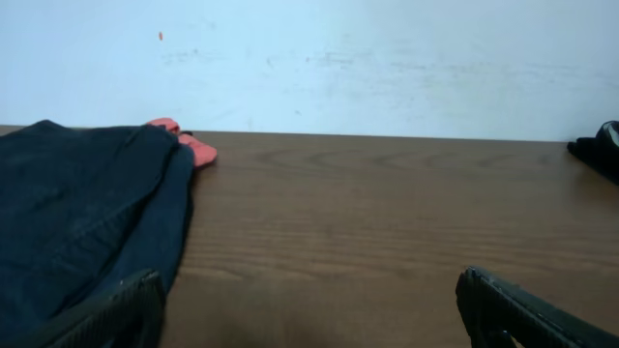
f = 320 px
Is pixel [506, 24] farther from the camera than pixel [160, 209], or is it the other way around?

pixel [506, 24]

What is the direct line distance between pixel [478, 86] and pixel [160, 209] (centimeters)?

58.6 cm

Roughly how far is pixel [567, 87] from pixel [75, 117] in the actual scene (centimeters)?

94.3 cm

